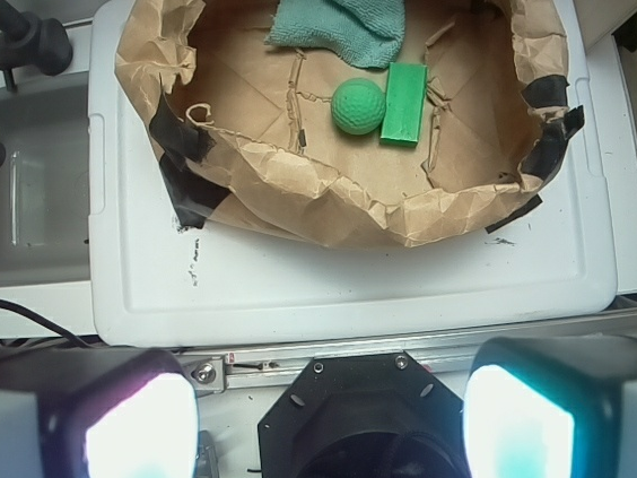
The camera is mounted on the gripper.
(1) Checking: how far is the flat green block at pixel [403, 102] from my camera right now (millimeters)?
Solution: 274 mm.
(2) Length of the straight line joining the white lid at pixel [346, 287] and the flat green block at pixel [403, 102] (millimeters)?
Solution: 144 mm.
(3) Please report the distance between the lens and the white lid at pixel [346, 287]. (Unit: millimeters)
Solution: 283 mm.
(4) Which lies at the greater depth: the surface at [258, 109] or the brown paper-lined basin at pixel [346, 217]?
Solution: The surface at [258, 109].
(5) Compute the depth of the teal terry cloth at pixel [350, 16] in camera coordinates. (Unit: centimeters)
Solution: 27.7 cm.
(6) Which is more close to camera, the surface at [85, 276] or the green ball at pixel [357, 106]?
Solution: The green ball at pixel [357, 106].
